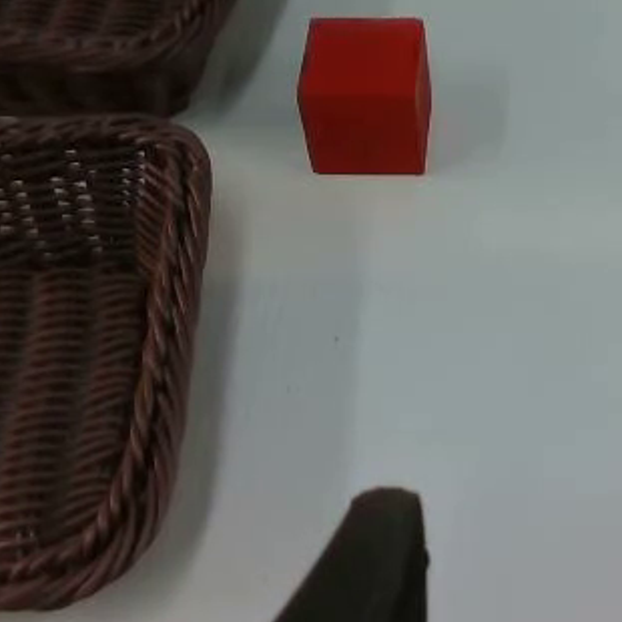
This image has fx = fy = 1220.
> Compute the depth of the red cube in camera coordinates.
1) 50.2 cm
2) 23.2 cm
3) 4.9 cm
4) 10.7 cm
1)
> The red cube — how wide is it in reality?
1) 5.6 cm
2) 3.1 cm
1)
